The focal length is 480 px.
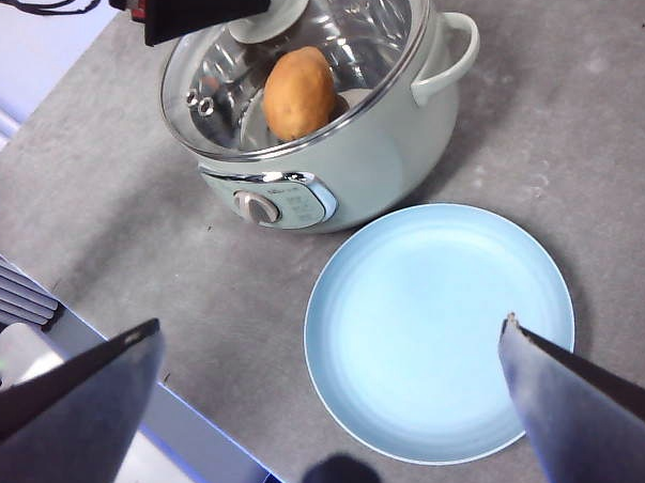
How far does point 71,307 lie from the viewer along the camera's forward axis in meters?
0.549

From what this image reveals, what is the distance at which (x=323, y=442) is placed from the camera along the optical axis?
37.4 centimetres

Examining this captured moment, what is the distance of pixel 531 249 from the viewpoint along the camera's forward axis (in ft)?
1.179

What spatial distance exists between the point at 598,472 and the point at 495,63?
454mm

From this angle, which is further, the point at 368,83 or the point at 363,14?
the point at 368,83

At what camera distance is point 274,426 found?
395mm

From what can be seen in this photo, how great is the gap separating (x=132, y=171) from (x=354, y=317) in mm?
373

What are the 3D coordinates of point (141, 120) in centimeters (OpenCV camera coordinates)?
(-24.4, -16.4, 66.0)

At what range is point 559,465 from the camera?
104 mm

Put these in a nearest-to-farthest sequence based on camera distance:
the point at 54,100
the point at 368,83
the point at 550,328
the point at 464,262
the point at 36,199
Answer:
1. the point at 550,328
2. the point at 464,262
3. the point at 368,83
4. the point at 36,199
5. the point at 54,100

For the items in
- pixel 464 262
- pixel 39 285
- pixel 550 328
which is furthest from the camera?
pixel 39 285

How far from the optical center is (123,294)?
527 millimetres

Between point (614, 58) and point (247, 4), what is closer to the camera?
point (247, 4)

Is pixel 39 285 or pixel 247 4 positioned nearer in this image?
pixel 247 4

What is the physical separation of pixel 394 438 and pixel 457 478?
0.159 ft

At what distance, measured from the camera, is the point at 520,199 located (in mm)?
400

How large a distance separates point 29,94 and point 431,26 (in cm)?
129.3

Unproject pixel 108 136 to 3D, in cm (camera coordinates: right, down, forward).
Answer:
(-29.4, -14.5, 67.4)

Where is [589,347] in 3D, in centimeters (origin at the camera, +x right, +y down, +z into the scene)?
(18.5, 7.4, 33.1)

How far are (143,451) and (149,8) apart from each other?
37.3 cm

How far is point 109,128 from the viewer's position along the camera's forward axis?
0.681 m

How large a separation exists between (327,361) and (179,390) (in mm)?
152

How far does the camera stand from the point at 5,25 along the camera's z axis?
3.751 ft
